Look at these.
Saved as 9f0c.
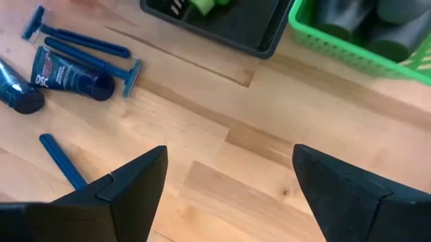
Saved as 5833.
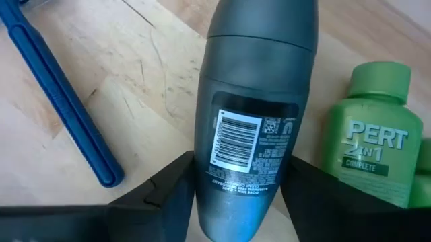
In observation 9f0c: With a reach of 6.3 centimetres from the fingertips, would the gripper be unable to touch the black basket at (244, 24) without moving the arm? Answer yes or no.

yes

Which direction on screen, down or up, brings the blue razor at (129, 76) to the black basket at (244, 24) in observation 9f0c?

up

